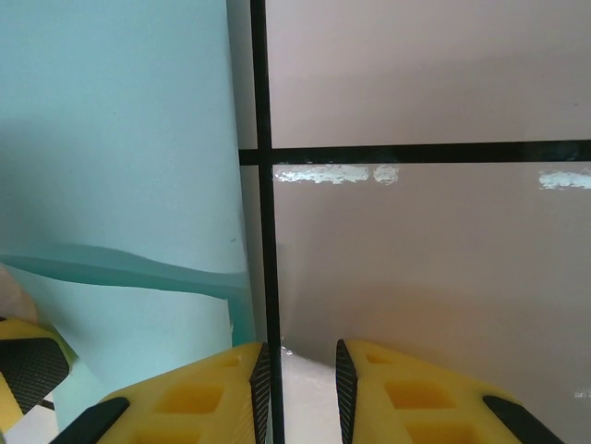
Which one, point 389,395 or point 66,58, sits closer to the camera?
point 389,395

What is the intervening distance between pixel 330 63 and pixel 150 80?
0.157 ft

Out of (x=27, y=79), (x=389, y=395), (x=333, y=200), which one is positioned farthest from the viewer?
(x=27, y=79)

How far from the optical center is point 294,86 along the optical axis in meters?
0.09

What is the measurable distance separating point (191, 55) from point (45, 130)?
59 millimetres

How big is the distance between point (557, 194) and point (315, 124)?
0.05 m

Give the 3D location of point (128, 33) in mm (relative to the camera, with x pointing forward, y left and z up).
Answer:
(95, 44, 51)

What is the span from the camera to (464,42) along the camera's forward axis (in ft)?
0.23

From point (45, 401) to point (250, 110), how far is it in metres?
0.15

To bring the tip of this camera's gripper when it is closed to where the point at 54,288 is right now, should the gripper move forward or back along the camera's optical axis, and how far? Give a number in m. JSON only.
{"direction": "forward", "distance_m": 0.036}

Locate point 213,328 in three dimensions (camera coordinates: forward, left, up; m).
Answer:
(0.107, 0.024, -0.030)

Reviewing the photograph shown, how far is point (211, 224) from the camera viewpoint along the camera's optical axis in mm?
99

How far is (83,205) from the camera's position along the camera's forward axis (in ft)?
0.38

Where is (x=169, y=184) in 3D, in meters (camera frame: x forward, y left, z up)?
(0.101, 0.035, 0.011)

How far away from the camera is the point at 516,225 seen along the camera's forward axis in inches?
2.92

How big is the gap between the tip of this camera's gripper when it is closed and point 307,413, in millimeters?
22

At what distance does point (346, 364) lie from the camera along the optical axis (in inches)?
3.30

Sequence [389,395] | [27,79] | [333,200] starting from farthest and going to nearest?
[27,79] → [333,200] → [389,395]

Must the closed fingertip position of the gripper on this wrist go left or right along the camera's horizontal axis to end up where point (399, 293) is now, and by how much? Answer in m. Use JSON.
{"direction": "right", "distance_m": 0.023}

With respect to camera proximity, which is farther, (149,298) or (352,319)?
(149,298)

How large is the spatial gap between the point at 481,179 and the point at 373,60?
0.03 meters

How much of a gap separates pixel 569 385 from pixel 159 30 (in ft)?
0.41

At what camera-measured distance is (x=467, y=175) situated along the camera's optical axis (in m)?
0.08

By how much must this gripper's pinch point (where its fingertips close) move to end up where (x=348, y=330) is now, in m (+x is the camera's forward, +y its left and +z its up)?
(0.000, -0.012, 0.008)

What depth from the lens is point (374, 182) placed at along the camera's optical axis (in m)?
0.08

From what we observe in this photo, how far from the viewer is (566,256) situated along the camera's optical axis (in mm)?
72

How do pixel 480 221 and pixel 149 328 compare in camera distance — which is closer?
pixel 480 221
